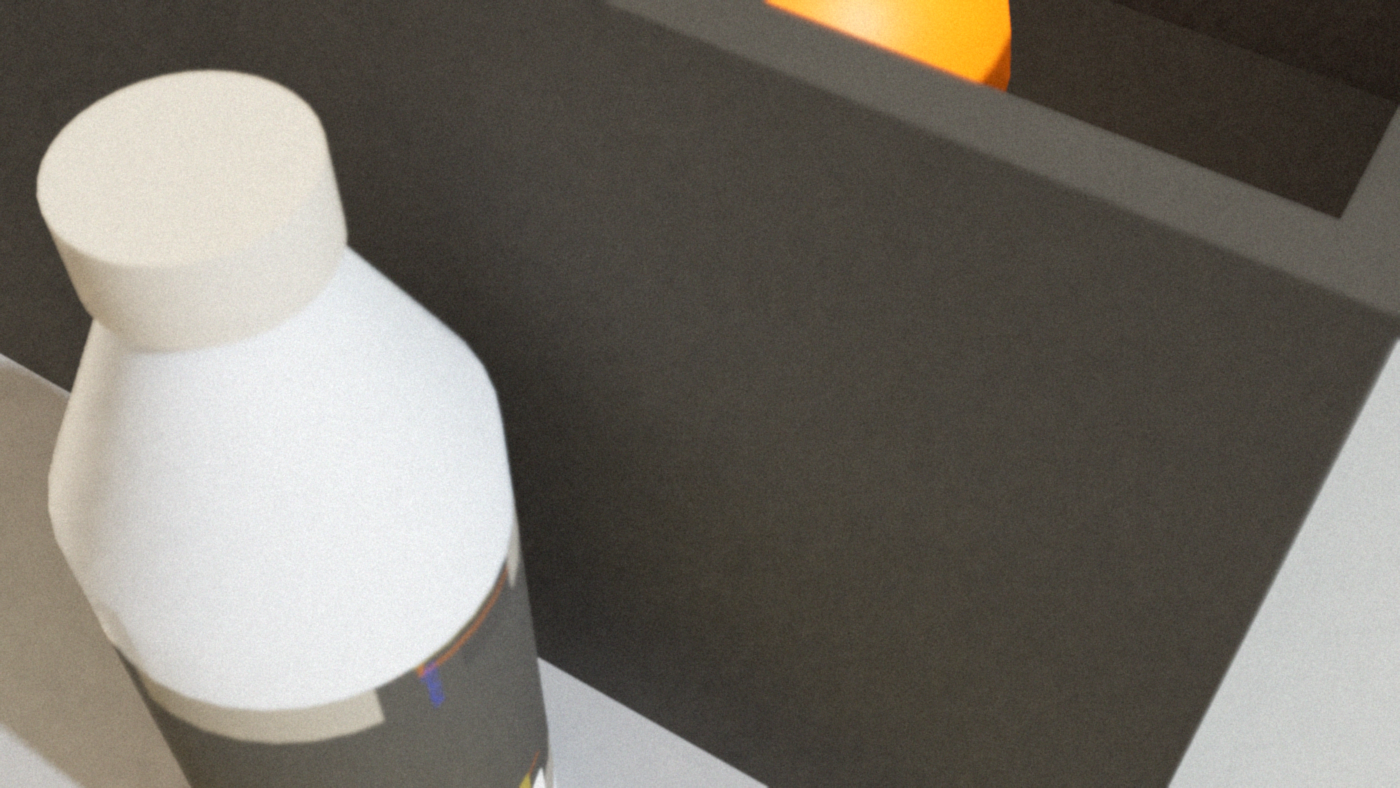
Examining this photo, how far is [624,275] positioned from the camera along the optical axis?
21.7 centimetres

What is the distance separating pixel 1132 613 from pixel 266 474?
0.356 feet

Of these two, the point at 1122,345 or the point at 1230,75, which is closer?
the point at 1122,345

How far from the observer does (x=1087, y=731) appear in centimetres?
23.2

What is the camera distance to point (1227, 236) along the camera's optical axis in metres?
0.160

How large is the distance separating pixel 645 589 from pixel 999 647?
7.0 centimetres

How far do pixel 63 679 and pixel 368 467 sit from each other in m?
0.162

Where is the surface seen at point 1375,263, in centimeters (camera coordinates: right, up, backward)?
(6.5, 1.3, -15.8)

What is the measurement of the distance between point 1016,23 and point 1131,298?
29.1cm

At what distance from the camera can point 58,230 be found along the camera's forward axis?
0.167 m

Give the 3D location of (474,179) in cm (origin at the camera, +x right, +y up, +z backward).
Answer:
(-3.1, 2.9, -22.1)

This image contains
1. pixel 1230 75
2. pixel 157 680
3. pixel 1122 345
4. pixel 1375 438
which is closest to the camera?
pixel 1122 345

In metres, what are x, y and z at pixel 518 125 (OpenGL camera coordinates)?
(-0.023, 0.034, -0.207)

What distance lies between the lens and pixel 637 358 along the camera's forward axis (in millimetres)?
229

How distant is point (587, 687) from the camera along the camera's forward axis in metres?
0.319

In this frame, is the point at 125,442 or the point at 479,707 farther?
the point at 479,707

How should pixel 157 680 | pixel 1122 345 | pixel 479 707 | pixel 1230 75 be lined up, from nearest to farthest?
pixel 1122 345
pixel 157 680
pixel 479 707
pixel 1230 75

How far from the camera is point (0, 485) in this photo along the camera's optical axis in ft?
1.147

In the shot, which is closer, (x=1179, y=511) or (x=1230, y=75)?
(x=1179, y=511)

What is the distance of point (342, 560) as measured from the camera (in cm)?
19.2

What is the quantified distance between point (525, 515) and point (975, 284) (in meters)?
0.123

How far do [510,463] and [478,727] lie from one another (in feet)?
0.172

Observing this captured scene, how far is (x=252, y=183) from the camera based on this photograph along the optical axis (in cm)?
17.1
